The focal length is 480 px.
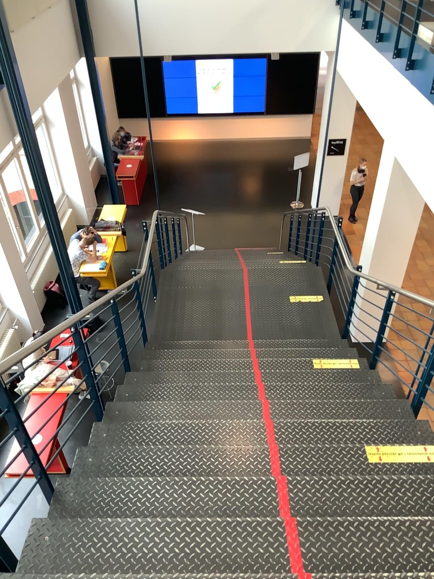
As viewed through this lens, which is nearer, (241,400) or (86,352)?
(86,352)

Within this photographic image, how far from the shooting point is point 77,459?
8.69ft

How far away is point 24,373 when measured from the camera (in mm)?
2070

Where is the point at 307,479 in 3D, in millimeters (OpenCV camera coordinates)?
(459, 985, 2404)

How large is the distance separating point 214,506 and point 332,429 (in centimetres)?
106

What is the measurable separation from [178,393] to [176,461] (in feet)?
3.18

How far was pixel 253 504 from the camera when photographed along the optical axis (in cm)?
222

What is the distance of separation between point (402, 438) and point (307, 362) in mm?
1434

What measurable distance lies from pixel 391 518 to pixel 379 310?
2194 mm

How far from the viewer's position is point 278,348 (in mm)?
4613

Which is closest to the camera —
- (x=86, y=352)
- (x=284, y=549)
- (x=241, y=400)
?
(x=284, y=549)

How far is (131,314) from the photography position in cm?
441

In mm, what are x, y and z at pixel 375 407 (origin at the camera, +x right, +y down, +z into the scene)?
(1118, 869, 3363)

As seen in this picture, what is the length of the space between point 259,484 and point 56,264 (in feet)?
5.50

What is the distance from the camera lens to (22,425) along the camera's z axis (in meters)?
2.12

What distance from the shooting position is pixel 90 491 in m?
2.37

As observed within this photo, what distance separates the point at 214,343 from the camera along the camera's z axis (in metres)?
4.82

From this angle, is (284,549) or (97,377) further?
(97,377)

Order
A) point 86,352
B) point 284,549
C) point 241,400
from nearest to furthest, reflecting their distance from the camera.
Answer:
point 284,549, point 86,352, point 241,400

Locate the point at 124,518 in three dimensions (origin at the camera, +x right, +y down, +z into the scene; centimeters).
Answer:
(-41, 105, 215)

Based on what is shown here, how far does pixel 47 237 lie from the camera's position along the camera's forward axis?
2797 millimetres

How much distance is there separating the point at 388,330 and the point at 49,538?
296cm
